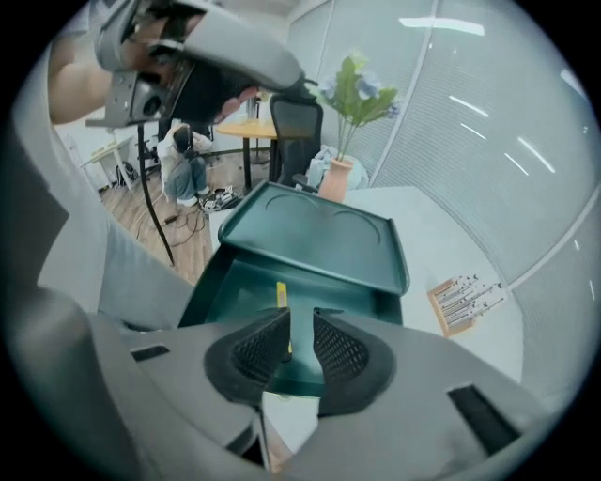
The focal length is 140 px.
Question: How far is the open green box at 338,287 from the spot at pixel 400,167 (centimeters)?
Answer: 97.6 cm

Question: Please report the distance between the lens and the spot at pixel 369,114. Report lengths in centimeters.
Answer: 17.6 cm

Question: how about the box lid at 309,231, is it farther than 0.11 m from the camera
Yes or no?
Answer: Yes

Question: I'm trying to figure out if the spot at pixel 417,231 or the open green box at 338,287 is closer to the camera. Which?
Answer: The open green box at 338,287

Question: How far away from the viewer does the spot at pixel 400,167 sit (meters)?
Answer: 0.762 m

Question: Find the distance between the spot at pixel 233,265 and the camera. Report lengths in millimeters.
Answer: 207 mm

